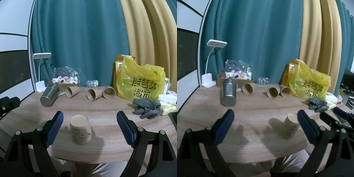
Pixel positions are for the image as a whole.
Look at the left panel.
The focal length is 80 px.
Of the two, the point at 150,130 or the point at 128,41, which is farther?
the point at 128,41

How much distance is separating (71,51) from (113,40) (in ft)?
1.116

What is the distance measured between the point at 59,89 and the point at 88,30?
50.6cm

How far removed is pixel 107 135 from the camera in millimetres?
247

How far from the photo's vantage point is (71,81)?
0.628 m

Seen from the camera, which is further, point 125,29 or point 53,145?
point 125,29

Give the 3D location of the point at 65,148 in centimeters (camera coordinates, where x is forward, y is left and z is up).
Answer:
(20.3, 7.1, -18.3)

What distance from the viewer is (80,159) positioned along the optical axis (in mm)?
171

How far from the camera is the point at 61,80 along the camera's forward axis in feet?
1.973

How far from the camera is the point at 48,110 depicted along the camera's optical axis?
394mm

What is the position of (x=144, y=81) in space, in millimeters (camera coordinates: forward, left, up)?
(403, -320, 39)

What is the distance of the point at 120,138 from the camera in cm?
22.6

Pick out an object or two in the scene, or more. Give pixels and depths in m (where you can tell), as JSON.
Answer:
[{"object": "wooden table", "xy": [118, 109]}, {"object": "brown printed paper cup", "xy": [81, 130], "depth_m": 0.200}]

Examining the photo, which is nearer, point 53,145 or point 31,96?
point 53,145

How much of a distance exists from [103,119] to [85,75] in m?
0.456

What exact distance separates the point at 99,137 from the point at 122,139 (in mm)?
78

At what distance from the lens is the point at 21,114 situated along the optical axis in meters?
0.337

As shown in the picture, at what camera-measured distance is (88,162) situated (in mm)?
161
